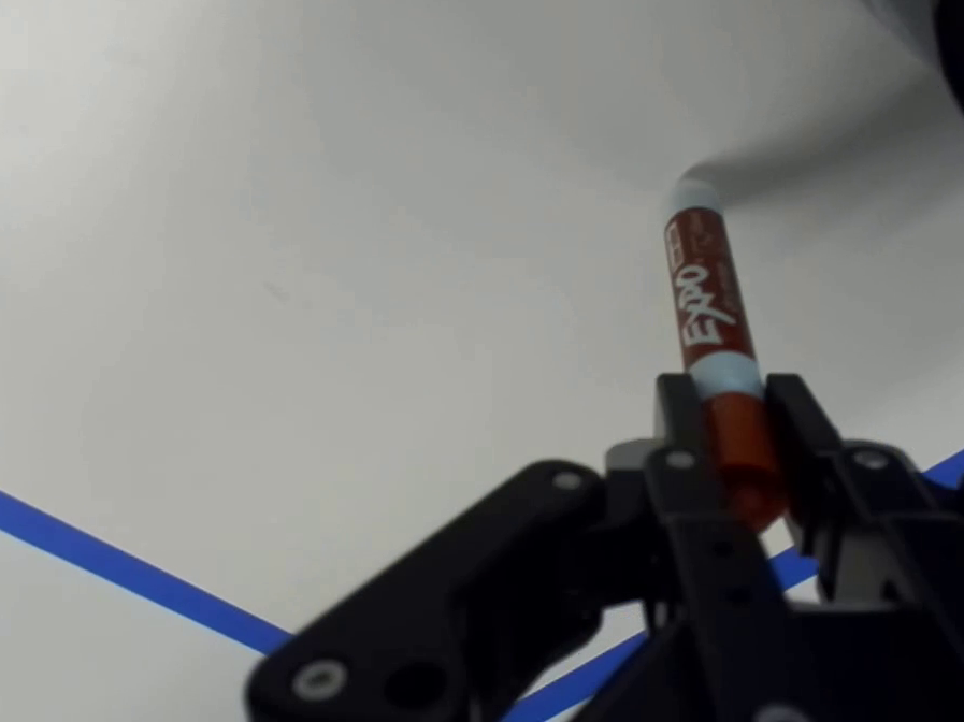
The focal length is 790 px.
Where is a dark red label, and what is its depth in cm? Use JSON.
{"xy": [714, 331], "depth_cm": 17.9}
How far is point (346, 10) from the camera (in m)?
0.215
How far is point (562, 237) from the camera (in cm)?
25.8
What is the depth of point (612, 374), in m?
0.291
